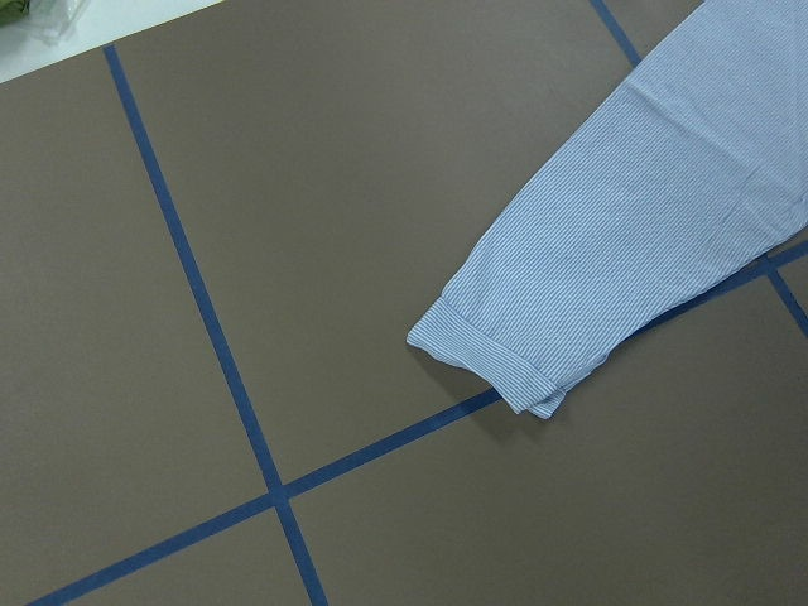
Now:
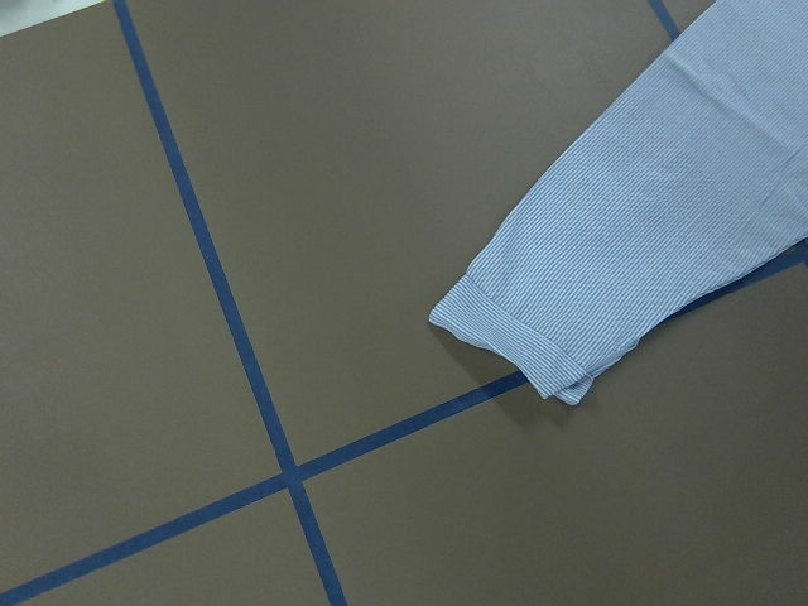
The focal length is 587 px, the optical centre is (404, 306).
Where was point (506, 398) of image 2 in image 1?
[482, 414]
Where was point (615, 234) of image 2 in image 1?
[583, 253]
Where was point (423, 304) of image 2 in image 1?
[401, 326]
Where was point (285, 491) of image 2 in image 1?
[272, 510]
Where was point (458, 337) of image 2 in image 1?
[435, 357]
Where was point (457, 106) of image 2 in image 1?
[430, 137]
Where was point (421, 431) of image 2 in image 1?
[401, 448]
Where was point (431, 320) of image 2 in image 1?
[408, 341]
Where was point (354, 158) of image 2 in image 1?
[332, 189]
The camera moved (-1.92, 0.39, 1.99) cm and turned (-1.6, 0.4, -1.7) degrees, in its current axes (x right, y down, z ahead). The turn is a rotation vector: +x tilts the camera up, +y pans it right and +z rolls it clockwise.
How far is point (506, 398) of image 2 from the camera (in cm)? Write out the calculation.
Match in image 1: (482, 414)
Lens distortion: small
With the camera's turn undone = (482, 414) rotated by (1.6, -0.4, 1.7) degrees = (474, 399)
Shift in x = 474 - 506 = -32 px
Pixels from centre = 474 - 404 = 70 px
Depth = (focal length * move right - pixels from centre * move ahead) / shift = (587 * (-1.92) - 70 * 1.99) / (-32) = (-1127.04 - 139.3) / (-32) = -1266.34 / (-32) = 39.6 cm
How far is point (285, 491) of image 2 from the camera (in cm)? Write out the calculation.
Match in image 1: (272, 510)
Lens distortion: small
With the camera's turn undone = (272, 510) rotated by (1.6, -0.4, 1.7) degrees = (263, 488)
Shift in x = 263 - 285 = -22 px
Pixels from centre = 263 - 404 = -141 px
Depth = (focal length * move right - pixels from centre * move ahead) / shift = (587 * (-1.92) - (-141) * 1.99) / (-22) = (-1127.04 - (-280.59)) / (-22) = -846.45 / (-22) = 38.5 cm
